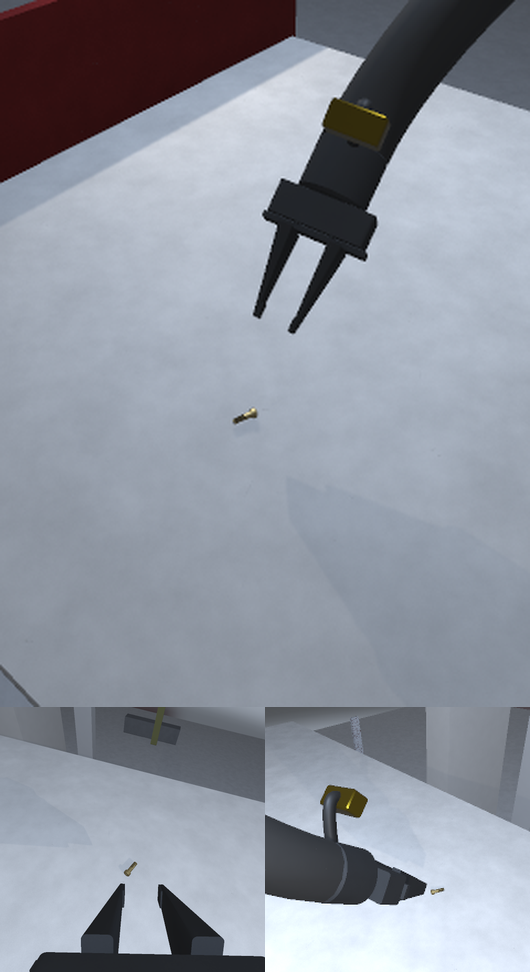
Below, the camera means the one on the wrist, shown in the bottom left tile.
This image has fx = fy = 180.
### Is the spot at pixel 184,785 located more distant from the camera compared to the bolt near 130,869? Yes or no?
yes

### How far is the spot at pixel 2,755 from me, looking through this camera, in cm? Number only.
39.2

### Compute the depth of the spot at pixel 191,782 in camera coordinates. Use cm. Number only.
226.6

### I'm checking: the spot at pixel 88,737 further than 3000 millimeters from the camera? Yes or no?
no

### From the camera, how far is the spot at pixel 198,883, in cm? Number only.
25.9

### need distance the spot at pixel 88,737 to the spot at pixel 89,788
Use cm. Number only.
152.1

